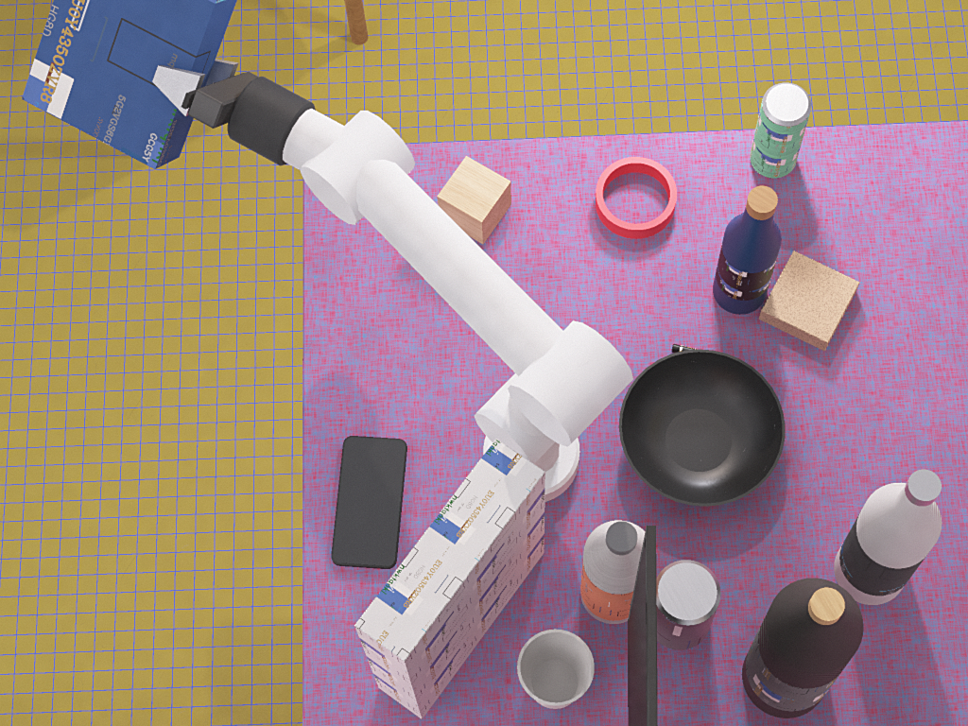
Question: How far is the bottle at column 611, row 570 from where the picture was taken (feet)? Format: JSON
Answer: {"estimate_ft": 6.0}

Question: I'm checking: the can at column 780, row 129 further than 4 feet from the camera? Format: JSON
Answer: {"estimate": true}

Question: How far away from the viewer does the surface at column 749, row 117 sit (feet)? Format: JSON
Answer: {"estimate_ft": 9.9}

Question: Check whether the surface at column 198, row 530 lies at a greater depth than the cup at column 555, row 667. Format: JSON
Answer: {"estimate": true}

Question: I'd like the distance from the camera to the surface at column 94, row 513. Use feet. Format: JSON
Answer: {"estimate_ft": 9.2}

Question: If you measured straight from the can at column 780, row 129 to the bottle at column 611, row 570 with a ruler, what would you get (feet)? Format: JSON
Answer: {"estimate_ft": 1.8}

Question: please estimate depth for the surface at column 906, row 579
Use feet. Format: JSON
Answer: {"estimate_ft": 6.3}

Question: nearer the camera? the surface at column 512, row 184 or the surface at column 665, row 592
Format: JSON
Answer: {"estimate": "surface at column 665, row 592"}

